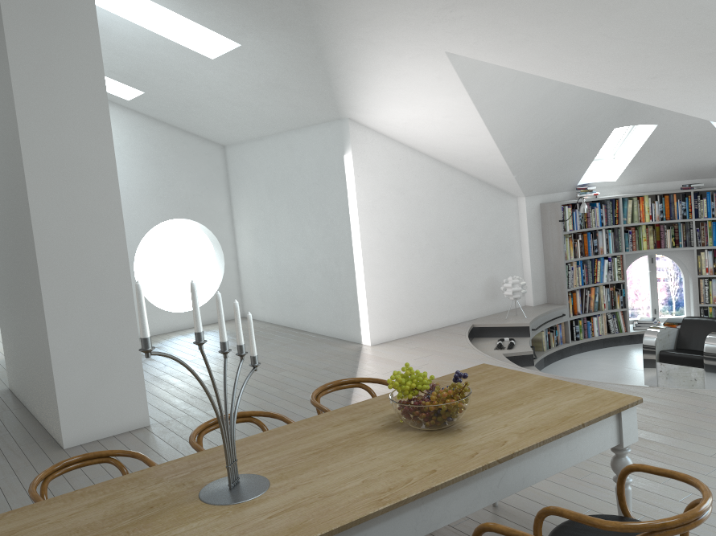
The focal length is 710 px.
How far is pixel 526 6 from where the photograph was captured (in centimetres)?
471

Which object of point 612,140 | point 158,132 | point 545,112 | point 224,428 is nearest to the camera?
point 224,428

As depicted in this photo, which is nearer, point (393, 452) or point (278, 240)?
point (393, 452)

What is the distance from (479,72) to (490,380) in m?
3.39

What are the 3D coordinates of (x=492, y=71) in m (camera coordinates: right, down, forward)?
(1.19, -1.74, 6.25)

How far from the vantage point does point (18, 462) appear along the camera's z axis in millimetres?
5555

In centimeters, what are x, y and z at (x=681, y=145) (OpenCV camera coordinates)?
(411, -155, 900)

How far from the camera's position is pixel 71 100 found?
5.65 meters

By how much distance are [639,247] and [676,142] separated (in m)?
1.53

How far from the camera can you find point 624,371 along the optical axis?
340 inches

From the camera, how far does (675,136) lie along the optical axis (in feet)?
29.0

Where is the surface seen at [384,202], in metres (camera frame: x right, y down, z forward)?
(0.31, -0.77, 8.27)

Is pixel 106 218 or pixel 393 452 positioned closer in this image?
pixel 393 452

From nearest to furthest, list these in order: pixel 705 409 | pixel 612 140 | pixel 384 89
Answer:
pixel 705 409, pixel 384 89, pixel 612 140

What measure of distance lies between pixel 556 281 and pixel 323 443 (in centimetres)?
707

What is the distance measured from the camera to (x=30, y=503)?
4.75 metres

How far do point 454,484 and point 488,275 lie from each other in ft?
22.2

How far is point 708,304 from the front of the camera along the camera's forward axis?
9511mm

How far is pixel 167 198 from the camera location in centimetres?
1023

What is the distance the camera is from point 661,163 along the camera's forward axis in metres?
9.39

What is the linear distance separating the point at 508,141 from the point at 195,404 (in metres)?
4.21

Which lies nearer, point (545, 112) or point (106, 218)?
point (106, 218)

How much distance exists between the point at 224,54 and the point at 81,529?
17.6ft
